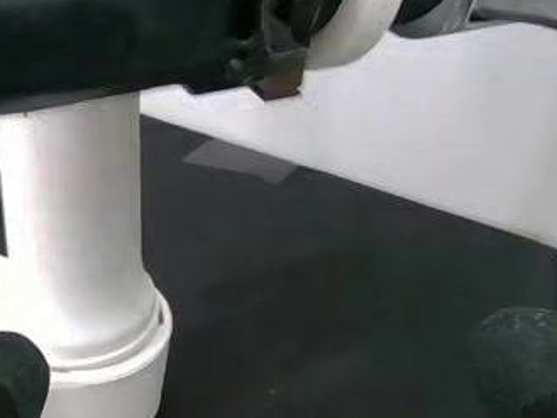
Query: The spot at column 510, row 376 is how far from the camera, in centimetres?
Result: The spot at column 510, row 376 sits about 9.0 cm away.
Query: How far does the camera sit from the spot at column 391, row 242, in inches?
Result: Roughly 17.3 in from the viewpoint.
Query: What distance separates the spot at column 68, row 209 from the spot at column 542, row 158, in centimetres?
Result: Best guess: 28.8 cm.
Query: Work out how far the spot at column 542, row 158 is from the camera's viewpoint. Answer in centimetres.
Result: It's about 40.2 cm away.
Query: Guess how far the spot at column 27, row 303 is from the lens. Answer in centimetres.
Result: I'd estimate 22.5 cm.
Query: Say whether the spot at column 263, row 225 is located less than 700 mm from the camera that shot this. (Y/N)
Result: Y
